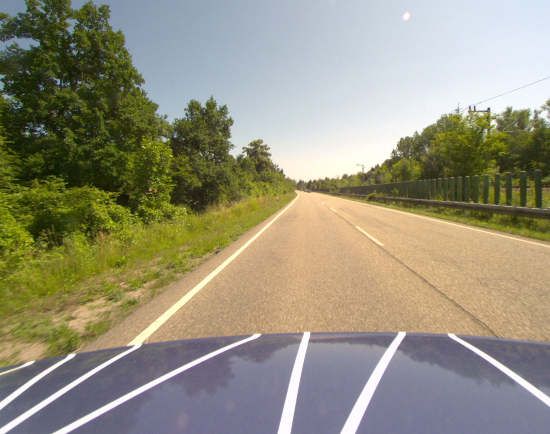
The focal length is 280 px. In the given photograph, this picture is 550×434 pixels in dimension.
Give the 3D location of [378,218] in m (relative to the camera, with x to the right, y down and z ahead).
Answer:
(5.48, 0.09, 14.12)

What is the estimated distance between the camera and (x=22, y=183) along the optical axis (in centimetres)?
1870

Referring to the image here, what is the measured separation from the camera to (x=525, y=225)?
8.56 meters

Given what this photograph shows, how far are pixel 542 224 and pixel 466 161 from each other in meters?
10.6

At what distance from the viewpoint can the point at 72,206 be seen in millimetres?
7645

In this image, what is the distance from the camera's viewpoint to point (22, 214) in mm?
7272

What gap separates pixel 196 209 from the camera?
122 ft

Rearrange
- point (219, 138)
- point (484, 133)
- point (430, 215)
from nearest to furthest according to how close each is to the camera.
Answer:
point (430, 215)
point (484, 133)
point (219, 138)

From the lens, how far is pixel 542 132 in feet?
148

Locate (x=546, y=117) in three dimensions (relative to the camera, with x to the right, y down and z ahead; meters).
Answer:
(69.55, -25.20, 62.05)

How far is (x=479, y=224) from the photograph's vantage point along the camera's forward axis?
977cm

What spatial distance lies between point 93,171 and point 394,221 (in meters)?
21.8

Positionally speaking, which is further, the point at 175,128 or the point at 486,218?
the point at 175,128

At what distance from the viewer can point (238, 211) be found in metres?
18.0

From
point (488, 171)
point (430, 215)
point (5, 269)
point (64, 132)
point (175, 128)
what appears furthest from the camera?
point (175, 128)

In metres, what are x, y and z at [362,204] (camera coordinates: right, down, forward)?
(8.81, -1.25, 26.81)

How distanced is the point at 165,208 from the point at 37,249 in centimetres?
547

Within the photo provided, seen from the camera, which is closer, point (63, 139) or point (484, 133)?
point (484, 133)

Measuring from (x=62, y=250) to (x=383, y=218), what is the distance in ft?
41.6

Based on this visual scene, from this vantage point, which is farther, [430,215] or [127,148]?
[127,148]

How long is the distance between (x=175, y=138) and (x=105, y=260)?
3330cm

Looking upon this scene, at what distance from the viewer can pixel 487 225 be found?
9.37 metres

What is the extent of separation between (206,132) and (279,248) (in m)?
32.3
